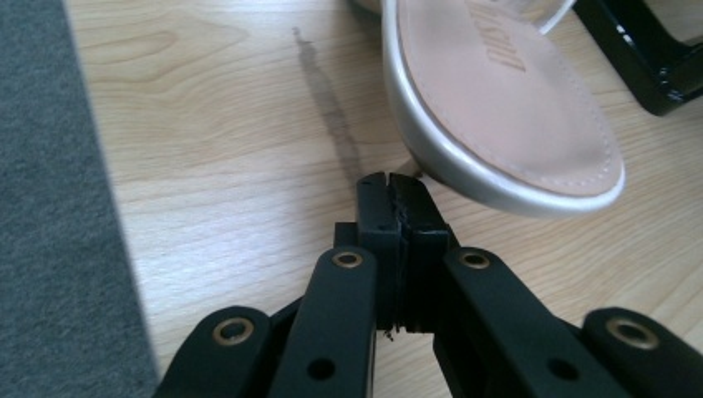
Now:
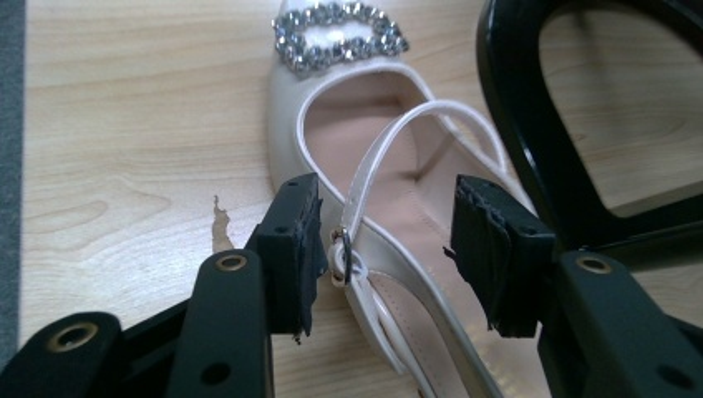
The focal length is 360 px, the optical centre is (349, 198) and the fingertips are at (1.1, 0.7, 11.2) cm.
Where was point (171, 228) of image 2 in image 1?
[255, 58]
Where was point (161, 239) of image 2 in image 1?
[248, 70]
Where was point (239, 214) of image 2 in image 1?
[325, 45]
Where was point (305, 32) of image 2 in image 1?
out of view
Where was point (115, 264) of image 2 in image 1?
[201, 95]
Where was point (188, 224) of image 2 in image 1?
[273, 55]
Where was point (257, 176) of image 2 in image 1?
[334, 10]
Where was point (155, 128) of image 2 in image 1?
out of view
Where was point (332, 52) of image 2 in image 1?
out of view
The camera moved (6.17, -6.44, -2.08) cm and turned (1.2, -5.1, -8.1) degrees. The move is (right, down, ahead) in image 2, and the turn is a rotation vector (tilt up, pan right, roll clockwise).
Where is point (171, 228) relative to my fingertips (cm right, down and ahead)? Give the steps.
In image 1: (255, 58)
Lens distortion: small
Without the rotation = (255, 58) rotated by (-1.2, 5.1, 8.1) degrees = (309, 60)
Disparity in y = 60 - 228 = -168 px
Pixels from centre = 60 - 198 = -138 px
Depth = (focal length · move down - pixels from centre · move ahead) / disparity = (360 · (-6.44) - (-138) · (-2.08)) / (-168) = (-2318.4 - 287.04) / (-168) = -2605.44 / (-168) = 15.5 cm
Right of the camera = (x - centre x) · depth / focal length = (171 - 349) · 15.5 / 360 = -7.7 cm
Down from the camera = (y - centre y) · depth / focal length = (228 - 198) · 15.5 / 360 = 1.3 cm
From the fingertips = (right, down, depth) - fingertips = (-7.7, 1.3, 15.5) - (1.1, 0.7, 11.2) = (-8.8, 0.6, 4.3) cm
Would the fingertips close on that exact spot? no
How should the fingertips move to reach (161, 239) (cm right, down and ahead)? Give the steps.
In image 1: (248, 70)
Lens distortion: small
Without the rotation = (248, 70) rotated by (-1.2, 5.1, 8.1) degrees = (300, 70)
Disparity in y = 70 - 239 = -169 px
Pixels from centre = 70 - 198 = -128 px
Depth = (focal length · move down - pixels from centre · move ahead) / disparity = (360 · (-6.44) - (-128) · (-2.08)) / (-169) = (-2318.4 - 266.24) / (-169) = -2584.64 / (-169) = 15.3 cm
Right of the camera = (x - centre x) · depth / focal length = (161 - 349) · 15.3 / 360 = -8.0 cm
Down from the camera = (y - centre y) · depth / focal length = (239 - 198) · 15.3 / 360 = 1.7 cm
From the fingertips = (right, down, depth) - fingertips = (-8.0, 1.7, 15.3) - (1.1, 0.7, 11.2) = (-9.1, 1.0, 4.1) cm
Would the fingertips close on that exact spot? no
